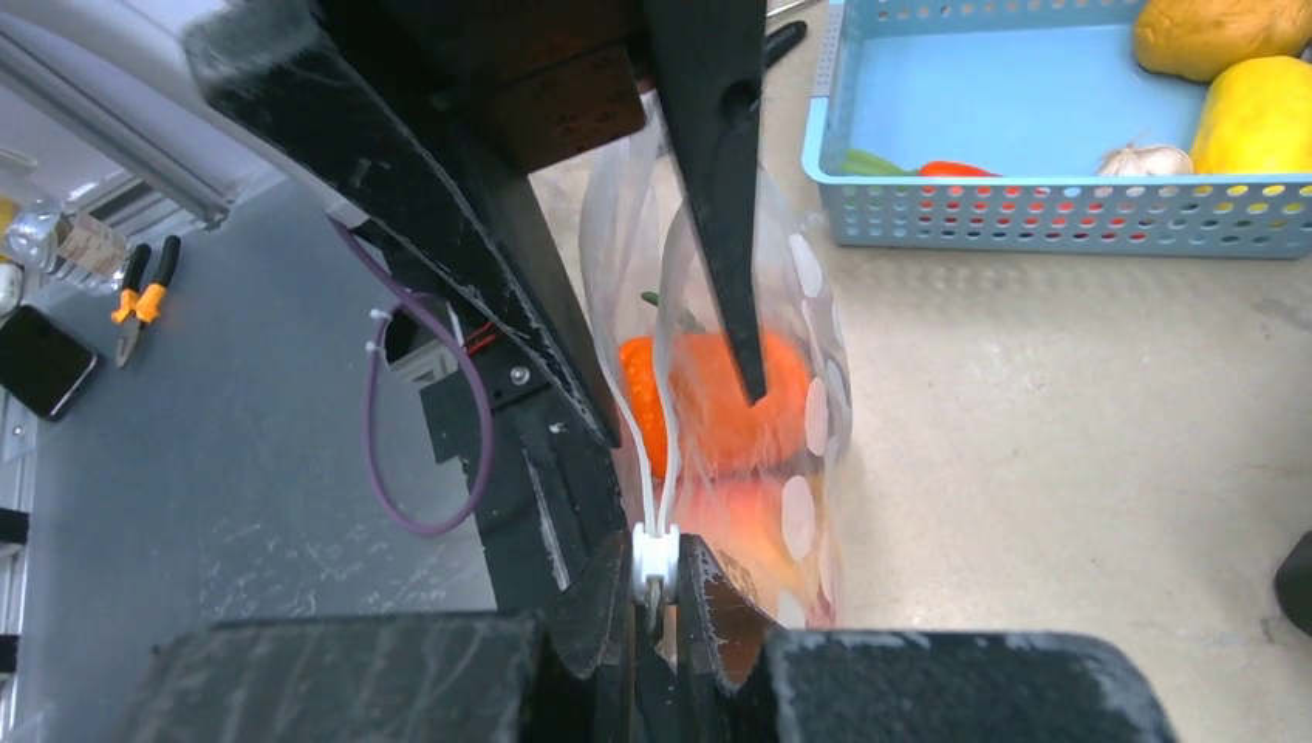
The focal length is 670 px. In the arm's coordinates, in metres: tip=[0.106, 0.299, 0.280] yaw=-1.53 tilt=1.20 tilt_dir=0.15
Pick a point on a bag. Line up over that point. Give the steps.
Bag: pixel (726, 460)
Spot straight below the gripper: (791, 639)
Error right in the image: about 0.008 m, after correcting for the viewing angle (in raw pixels, the point is left of the landing spot)
Error up in the image: about 0.034 m
Image right, in the arm's axes = (cos(yaw), sin(yaw)) = (cos(-1.53), sin(-1.53)) = (0.041, -0.999)
Image up, in the arm's axes = (-sin(yaw), cos(yaw)) = (0.999, 0.041)
Move = error right * image right + error up * image up = 0.008 * (0.041, -0.999) + 0.034 * (0.999, 0.041) = (0.034, -0.007) m
Goal = tip + move = (0.106, 0.299) + (0.034, -0.007) = (0.140, 0.292) m
Length of the move = sqrt(0.034^2 + (-0.007)^2) = 0.035 m
Lined up before the move (within 0.02 m)? 0.035 >= 0.02, so no
